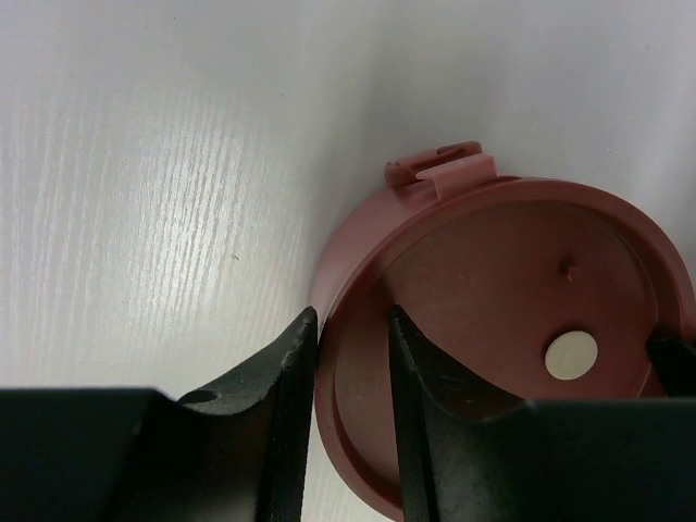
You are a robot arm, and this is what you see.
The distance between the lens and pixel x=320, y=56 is 7 inches.
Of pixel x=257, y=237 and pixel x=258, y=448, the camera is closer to pixel x=258, y=448.
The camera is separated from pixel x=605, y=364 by 7 inches.
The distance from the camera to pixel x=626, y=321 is 6 inches.
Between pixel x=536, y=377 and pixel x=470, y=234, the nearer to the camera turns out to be pixel x=470, y=234.
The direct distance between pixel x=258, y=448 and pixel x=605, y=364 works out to 6 inches.
